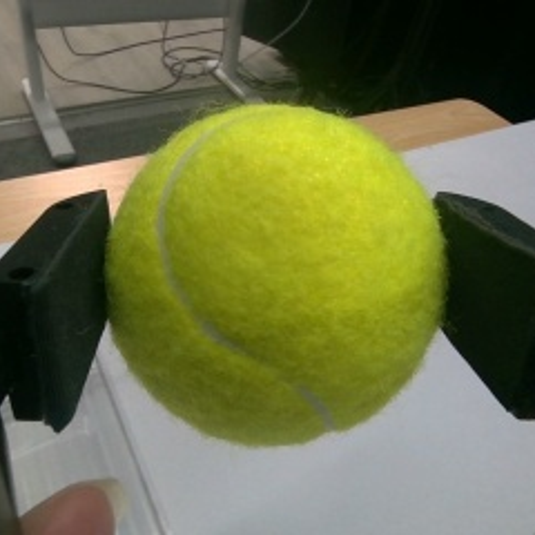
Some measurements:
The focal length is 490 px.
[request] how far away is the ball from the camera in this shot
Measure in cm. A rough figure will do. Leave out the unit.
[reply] 8
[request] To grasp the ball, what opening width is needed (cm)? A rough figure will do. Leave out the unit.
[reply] 7
